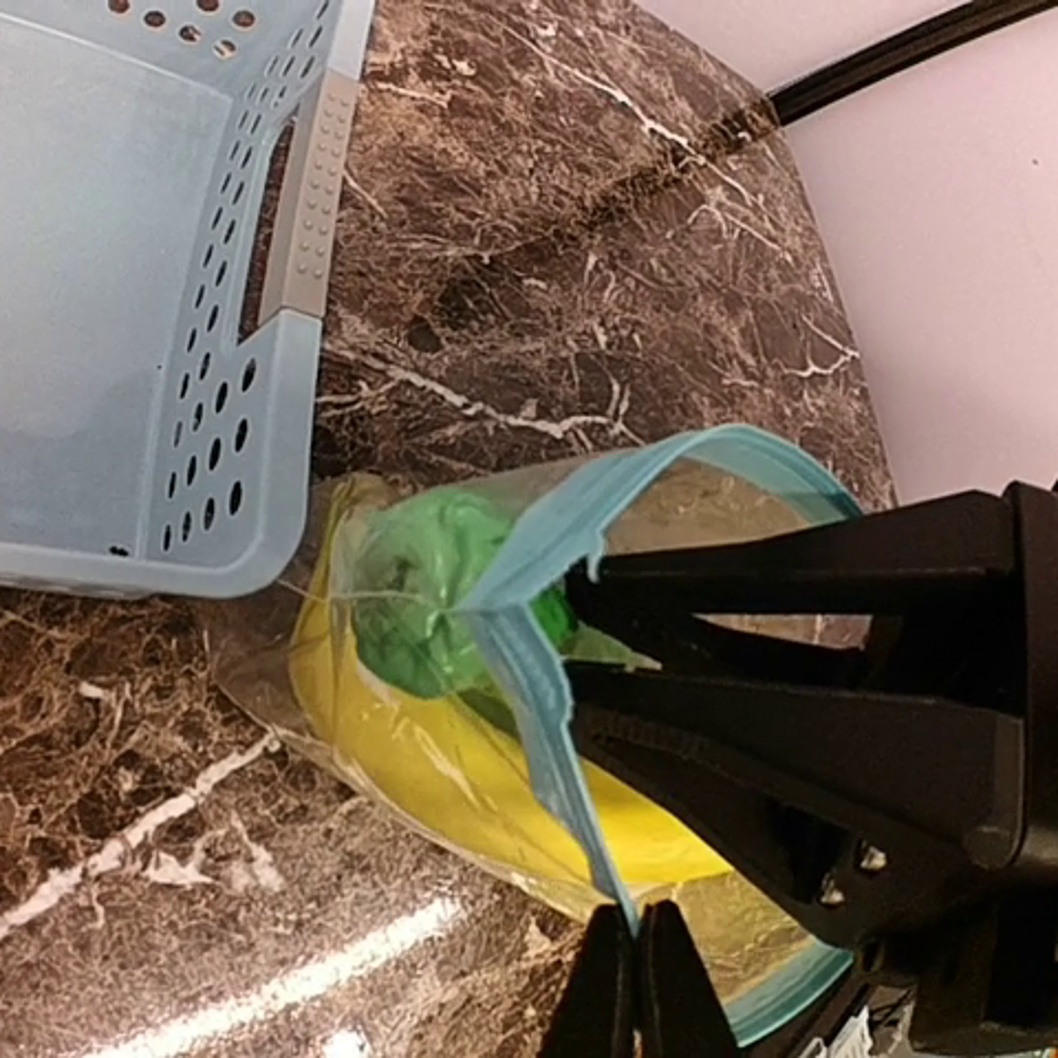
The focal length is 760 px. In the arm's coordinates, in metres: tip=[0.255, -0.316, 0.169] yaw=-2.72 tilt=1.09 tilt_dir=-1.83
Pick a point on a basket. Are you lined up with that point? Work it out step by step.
Basket: at (122, 441)
Where the gripper would land if lowered straight down: (223, 839)
Error right in the image ≈ -0.048 m
Error up in the image ≈ 0.109 m
Image right, in the arm's axes = (cos(yaw), sin(yaw)) = (cos(-2.72), sin(-2.72)) = (-0.912, -0.409)
Image up, in the arm's axes = (-sin(yaw), cos(yaw)) = (0.409, -0.912)
Move = error right × image right + error up × image up = -0.048 × (-0.912, -0.409) + 0.109 × (0.409, -0.912) = (0.088, -0.080) m
Target = tip + move = (0.255, -0.316) + (0.088, -0.080) = (0.343, -0.396) m
Distance to move = √(0.088² + (-0.080)²) = 0.119 m
Lined up (within 0.02 m)? 0.119 ≥ 0.02, so no
